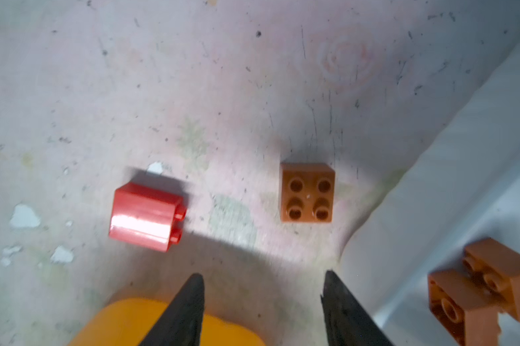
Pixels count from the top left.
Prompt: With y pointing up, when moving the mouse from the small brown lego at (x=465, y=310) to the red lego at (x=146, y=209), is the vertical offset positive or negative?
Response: positive

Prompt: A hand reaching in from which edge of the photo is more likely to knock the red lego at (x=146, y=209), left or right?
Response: left

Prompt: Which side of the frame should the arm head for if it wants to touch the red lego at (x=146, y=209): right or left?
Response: left

